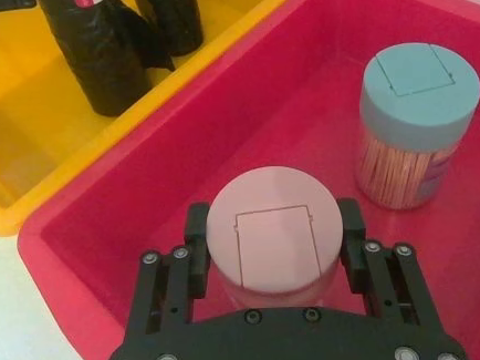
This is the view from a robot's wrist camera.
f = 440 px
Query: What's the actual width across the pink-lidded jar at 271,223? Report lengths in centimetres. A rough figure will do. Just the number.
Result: 5
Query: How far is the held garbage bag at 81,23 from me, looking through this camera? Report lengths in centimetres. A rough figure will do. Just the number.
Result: 24
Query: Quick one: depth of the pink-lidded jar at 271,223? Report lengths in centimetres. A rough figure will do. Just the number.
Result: 15
